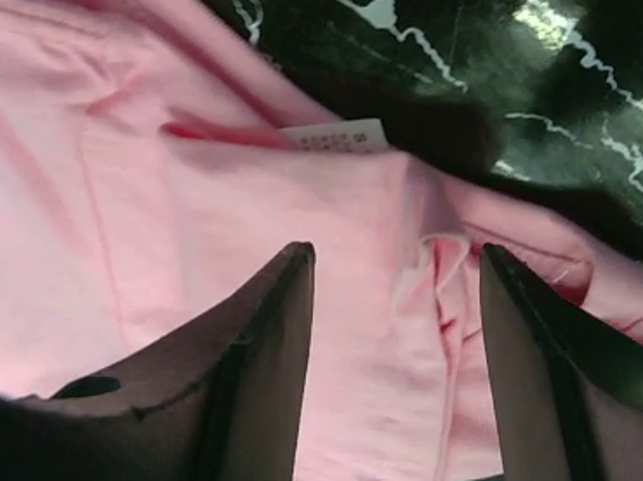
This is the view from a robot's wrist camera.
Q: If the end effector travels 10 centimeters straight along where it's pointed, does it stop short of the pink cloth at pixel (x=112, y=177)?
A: No.
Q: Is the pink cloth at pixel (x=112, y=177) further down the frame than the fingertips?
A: No.
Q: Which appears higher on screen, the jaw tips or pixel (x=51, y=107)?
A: Pixel (x=51, y=107).
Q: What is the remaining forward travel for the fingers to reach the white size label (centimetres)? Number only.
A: 2.8
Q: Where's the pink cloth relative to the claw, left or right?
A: left
